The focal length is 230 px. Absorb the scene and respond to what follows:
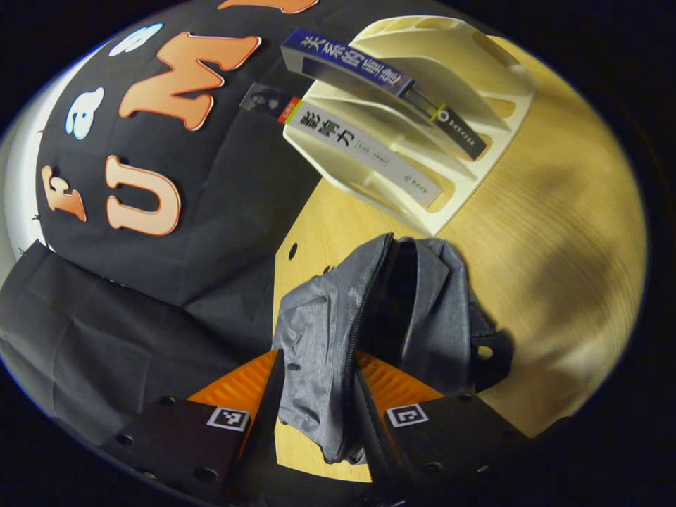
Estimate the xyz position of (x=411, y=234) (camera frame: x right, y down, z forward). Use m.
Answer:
(0.102, -0.029, 0.298)

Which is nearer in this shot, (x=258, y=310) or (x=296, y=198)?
(x=296, y=198)

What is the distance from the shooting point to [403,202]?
1.027 feet

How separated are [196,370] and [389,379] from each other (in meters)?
0.900

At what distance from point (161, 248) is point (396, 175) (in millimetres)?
865

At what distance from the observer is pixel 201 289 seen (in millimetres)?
861

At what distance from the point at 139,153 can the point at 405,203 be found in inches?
29.29

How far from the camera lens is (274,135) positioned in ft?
1.785

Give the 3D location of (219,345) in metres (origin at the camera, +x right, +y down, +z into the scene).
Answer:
(-0.499, 0.455, 0.797)

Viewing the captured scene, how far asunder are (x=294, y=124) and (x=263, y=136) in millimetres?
462

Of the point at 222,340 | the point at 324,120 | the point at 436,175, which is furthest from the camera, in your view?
the point at 222,340

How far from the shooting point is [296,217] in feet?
2.490

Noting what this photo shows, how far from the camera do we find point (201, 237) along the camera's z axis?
0.699m

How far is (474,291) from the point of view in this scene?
0.633 feet

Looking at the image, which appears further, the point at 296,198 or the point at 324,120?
the point at 296,198

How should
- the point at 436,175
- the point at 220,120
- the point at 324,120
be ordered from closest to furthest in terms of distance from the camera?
the point at 324,120 < the point at 436,175 < the point at 220,120

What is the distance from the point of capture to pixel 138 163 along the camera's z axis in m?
0.433

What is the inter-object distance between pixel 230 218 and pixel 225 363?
653mm

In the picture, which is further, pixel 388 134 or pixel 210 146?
pixel 210 146

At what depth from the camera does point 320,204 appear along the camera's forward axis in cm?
62.1

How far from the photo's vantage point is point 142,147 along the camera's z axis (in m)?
0.405

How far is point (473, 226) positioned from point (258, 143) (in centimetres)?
59.2

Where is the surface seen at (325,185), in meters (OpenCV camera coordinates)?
(-0.032, -0.229, 0.639)
